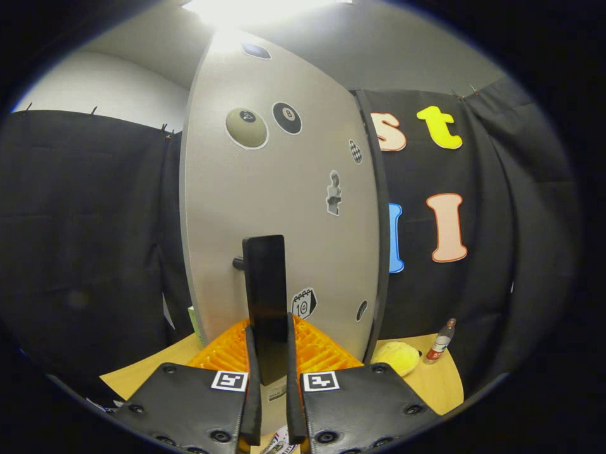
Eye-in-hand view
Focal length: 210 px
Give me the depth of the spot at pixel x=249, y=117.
It's 15.3 cm away.

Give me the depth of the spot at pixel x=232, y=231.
It's 14.0 cm away.

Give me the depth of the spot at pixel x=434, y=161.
It's 58.0 cm away.

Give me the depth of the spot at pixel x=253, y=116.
It's 15.6 cm away.

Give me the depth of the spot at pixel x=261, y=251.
It's 12.4 cm away.

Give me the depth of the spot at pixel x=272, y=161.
It's 16.8 cm away.

